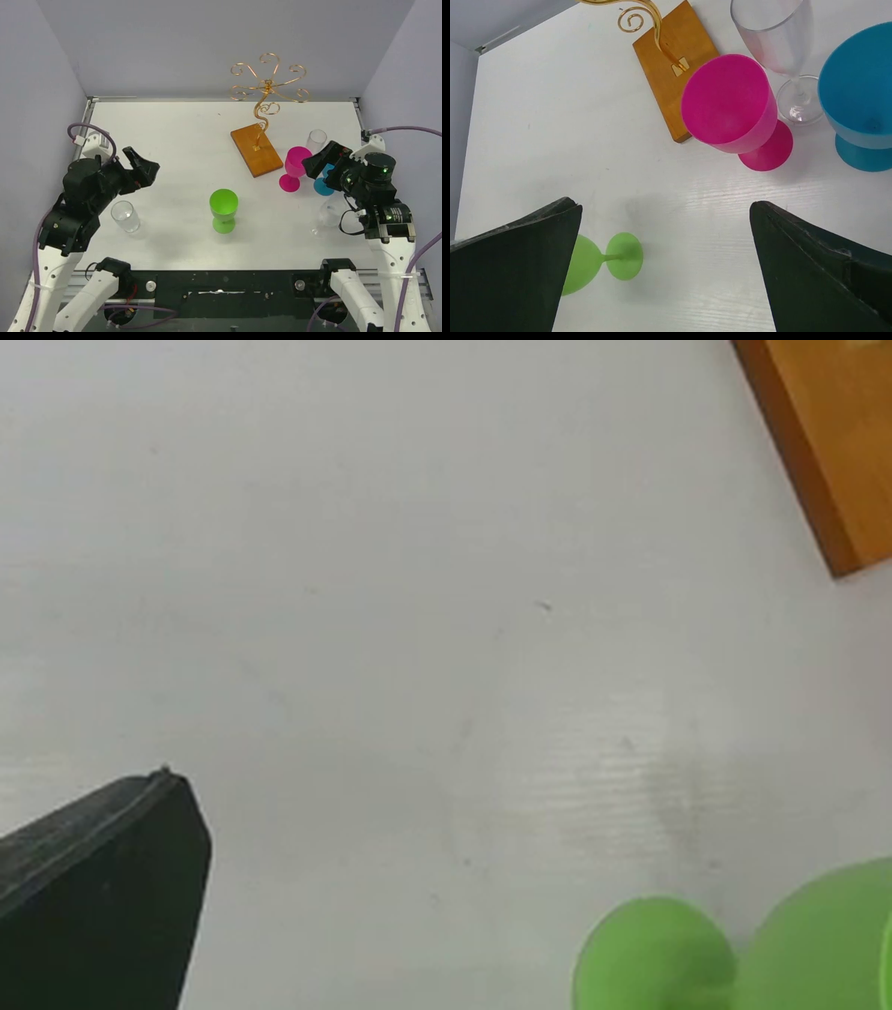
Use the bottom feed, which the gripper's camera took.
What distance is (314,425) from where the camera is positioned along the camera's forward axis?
0.471 meters

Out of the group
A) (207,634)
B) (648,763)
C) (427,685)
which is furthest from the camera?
(648,763)

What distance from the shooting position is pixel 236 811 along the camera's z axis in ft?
1.414

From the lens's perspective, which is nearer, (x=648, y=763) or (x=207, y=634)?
(x=207, y=634)

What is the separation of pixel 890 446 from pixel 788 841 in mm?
186

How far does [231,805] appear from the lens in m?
0.430

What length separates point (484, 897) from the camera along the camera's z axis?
0.460 meters

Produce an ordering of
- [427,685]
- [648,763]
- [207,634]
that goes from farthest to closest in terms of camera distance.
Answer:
[648,763]
[427,685]
[207,634]

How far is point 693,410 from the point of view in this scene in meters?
0.547

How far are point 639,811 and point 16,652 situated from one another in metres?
0.229

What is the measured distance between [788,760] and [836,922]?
19.6 cm

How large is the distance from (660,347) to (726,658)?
136 millimetres

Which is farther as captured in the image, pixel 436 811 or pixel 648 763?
pixel 648 763

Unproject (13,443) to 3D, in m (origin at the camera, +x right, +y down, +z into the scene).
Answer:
(-0.136, -0.073, 0.426)

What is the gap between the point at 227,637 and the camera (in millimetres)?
442

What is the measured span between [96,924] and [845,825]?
460 millimetres

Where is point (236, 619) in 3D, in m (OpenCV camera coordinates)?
(-0.069, -0.019, 0.444)

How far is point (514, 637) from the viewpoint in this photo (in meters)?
0.487

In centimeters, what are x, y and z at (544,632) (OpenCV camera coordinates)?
(3.9, -1.6, 49.3)

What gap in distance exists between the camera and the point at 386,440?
0.481 meters

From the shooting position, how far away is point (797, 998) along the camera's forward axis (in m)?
0.349

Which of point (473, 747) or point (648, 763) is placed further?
point (648, 763)

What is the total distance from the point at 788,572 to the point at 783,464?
1.96 inches
